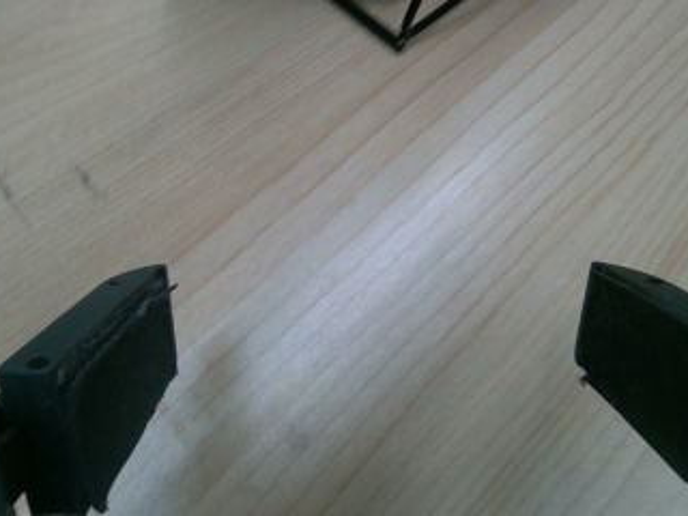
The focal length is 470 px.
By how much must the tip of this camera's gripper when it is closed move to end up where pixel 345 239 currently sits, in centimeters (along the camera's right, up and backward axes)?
(-0.5, 1.3, -2.5)

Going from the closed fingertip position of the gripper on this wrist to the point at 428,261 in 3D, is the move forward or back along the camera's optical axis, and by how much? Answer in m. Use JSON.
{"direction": "forward", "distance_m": 0.024}

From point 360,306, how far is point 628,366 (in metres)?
0.066

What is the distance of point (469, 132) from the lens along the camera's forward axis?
6.07 inches

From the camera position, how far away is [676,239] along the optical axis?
14.3 cm

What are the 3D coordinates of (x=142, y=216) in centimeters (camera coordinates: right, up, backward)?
(-6.1, 1.3, -13.9)

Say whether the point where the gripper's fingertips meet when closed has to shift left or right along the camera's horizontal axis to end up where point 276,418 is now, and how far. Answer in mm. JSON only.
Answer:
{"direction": "left", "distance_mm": 23}

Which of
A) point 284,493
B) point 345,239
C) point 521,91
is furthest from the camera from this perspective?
point 521,91

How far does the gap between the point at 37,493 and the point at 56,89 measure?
0.140 metres

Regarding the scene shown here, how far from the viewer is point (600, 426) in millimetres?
123

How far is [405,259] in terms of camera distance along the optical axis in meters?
0.137

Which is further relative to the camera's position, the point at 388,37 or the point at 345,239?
the point at 388,37

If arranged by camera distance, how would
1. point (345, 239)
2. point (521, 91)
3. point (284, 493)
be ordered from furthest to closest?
point (521, 91) → point (345, 239) → point (284, 493)

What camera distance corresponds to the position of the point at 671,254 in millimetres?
141

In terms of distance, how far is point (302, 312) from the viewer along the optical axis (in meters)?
0.130

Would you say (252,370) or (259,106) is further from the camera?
(259,106)

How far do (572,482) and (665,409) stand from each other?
5.2cm

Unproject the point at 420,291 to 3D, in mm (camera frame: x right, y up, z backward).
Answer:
(22, -9, -134)

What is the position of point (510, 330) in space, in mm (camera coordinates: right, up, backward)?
(46, -20, -131)

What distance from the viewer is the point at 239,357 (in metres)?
0.125

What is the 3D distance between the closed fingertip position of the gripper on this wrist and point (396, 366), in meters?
0.026

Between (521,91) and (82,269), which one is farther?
(521,91)

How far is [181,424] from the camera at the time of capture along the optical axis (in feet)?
0.387

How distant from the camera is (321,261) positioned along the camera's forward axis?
5.35 inches

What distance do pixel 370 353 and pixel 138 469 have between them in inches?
2.59

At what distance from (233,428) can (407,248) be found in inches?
2.73
